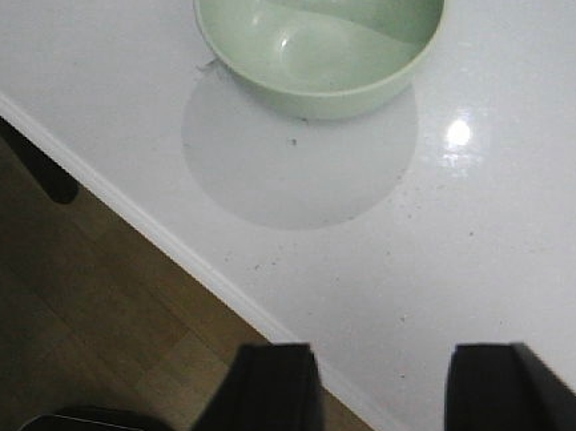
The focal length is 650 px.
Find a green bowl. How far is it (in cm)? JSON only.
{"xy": [321, 5], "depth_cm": 40.7}
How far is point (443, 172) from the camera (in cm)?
37.2
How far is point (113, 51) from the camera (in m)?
0.401
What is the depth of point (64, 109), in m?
0.383
